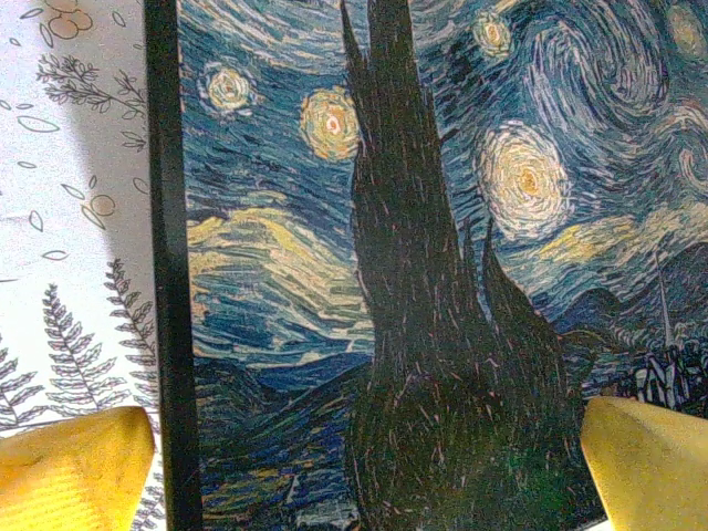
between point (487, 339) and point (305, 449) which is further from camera point (487, 339)
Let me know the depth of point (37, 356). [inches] 5.3 inches
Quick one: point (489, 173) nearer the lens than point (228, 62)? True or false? false
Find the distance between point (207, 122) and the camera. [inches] 3.4 inches
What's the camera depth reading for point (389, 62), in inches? 4.1 inches
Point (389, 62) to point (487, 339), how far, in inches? 2.9 inches
